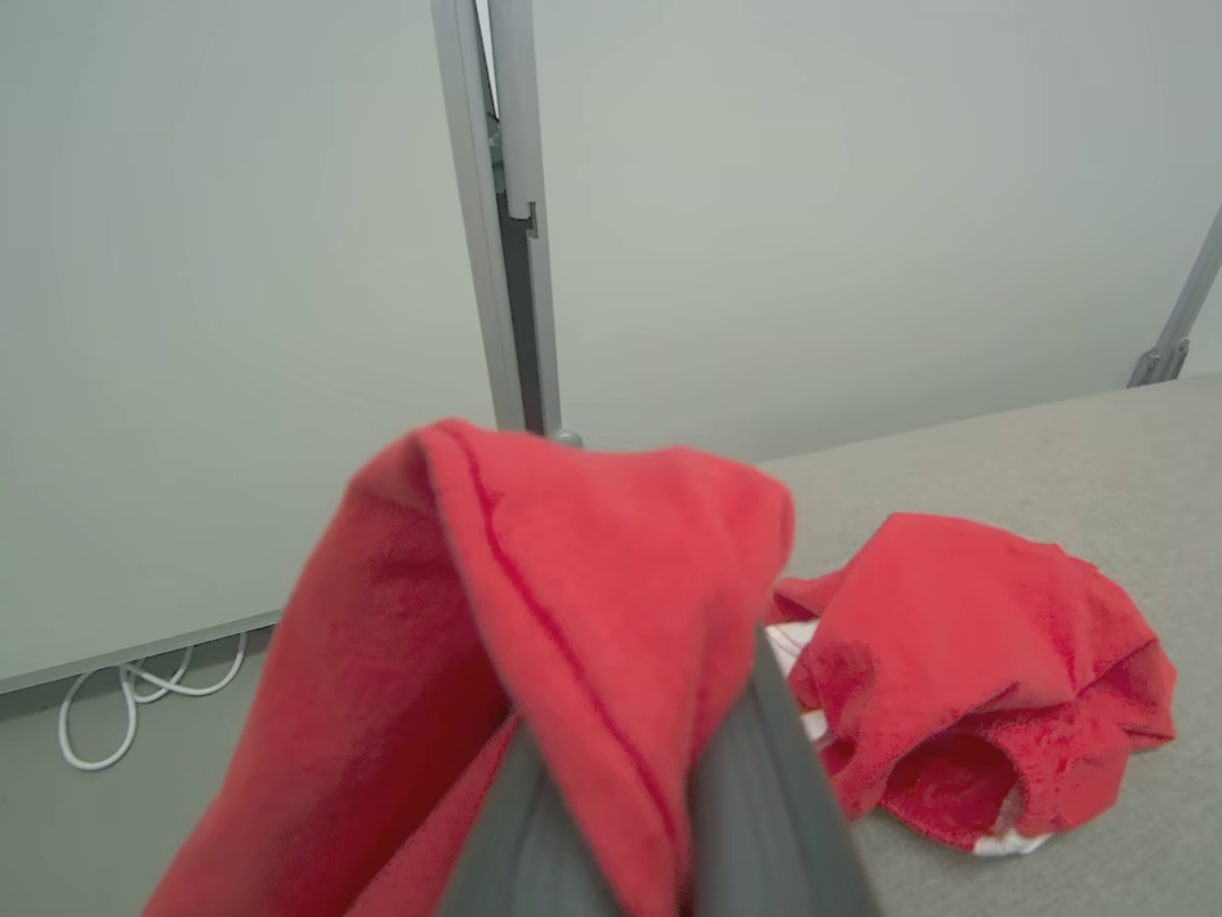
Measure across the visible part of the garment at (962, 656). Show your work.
Real size ≈ 13.0 cm
Edge pixels: (887, 522), (1059, 830)
Apparent size = √((1059 - 887)² + (830 - 522)²) = 353 px
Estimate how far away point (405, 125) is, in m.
0.515
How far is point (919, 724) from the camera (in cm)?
19.4
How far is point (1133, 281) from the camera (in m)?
0.961
